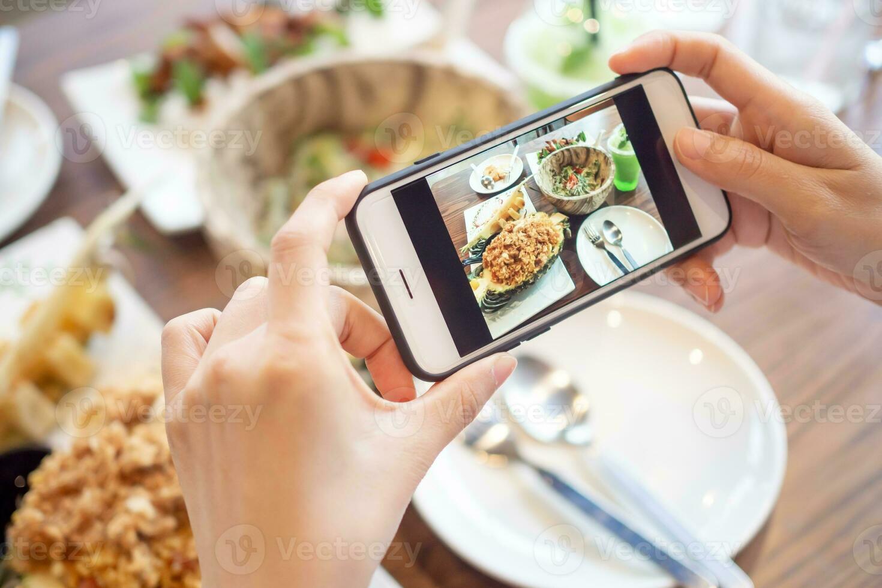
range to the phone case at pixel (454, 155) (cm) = 30
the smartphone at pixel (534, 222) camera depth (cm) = 30
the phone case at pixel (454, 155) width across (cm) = 8
